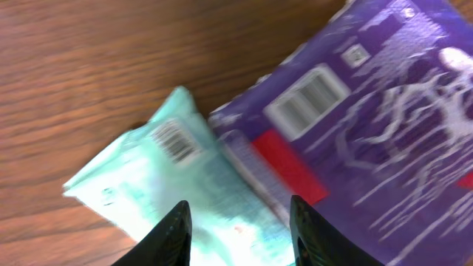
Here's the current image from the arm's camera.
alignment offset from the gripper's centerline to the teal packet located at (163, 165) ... 3.8cm to the left / 0.1cm up
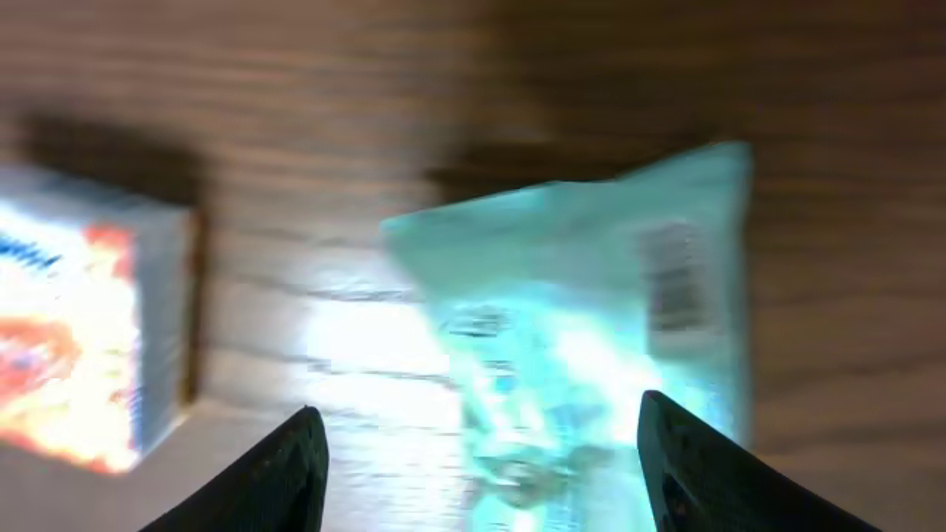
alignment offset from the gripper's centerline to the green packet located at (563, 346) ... 2.3cm to the right / 0.4cm up
